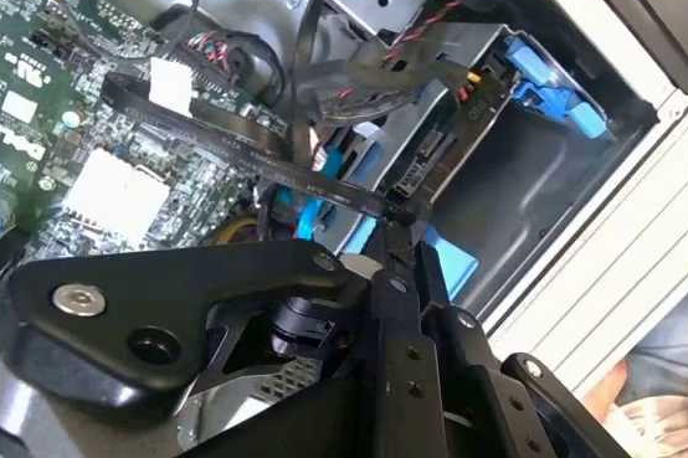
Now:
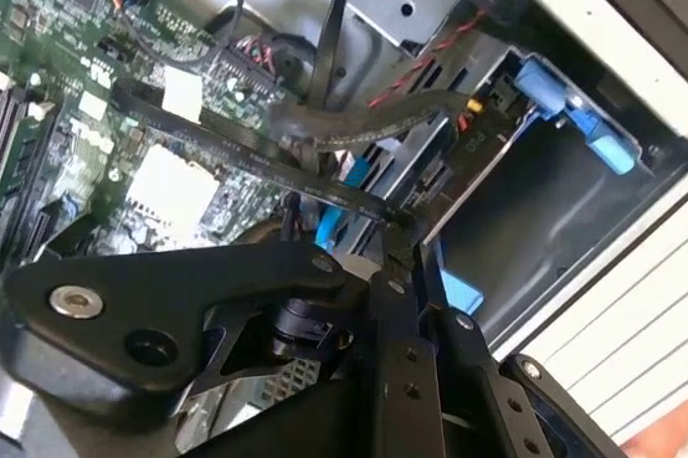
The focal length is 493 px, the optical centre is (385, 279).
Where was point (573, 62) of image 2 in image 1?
[551, 40]
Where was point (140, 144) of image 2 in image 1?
[78, 148]
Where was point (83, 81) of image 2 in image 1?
[8, 79]
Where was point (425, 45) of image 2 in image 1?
[399, 34]
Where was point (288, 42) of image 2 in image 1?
[245, 40]
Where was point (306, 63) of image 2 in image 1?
[259, 62]
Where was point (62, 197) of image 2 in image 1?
out of view
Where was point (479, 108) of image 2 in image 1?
[479, 79]
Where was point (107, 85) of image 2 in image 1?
[38, 84]
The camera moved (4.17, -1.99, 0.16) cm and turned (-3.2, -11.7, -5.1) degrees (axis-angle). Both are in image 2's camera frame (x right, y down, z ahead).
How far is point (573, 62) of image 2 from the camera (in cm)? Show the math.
Same point in image 1: (551, 40)
Lens distortion: small
Without the rotation = (551, 40) rotated by (3.2, 11.7, 5.1) degrees = (706, 0)
Disparity in x = 706 − 573 = 133 px
Pixels from centre = 706 − 385 = 321 px
Depth = (focal length × move right − pixels from centre × move ahead) ÷ disparity = (493 × 4.17 − 321 × 0.16) ÷ 133 = (2055.81 − 51.36) ÷ 133 = 2004.45 ÷ 133 = 15.1 cm
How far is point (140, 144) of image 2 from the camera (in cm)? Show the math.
Same point in image 1: (78, 148)
Lens distortion: small
Without the rotation = (78, 148) rotated by (3.2, 11.7, 5.1) degrees = (212, 111)
Disparity in x = 212 − 140 = 72 px
Pixels from centre = 212 − 385 = -173 px
Depth = (focal length × move right − pixels from centre × move ahead) ÷ disparity = (493 × 4.17 − (-173) × 0.16) ÷ 72 = (2055.81 − (-27.68)) ÷ 72 = 2083.49 ÷ 72 = 28.9 cm
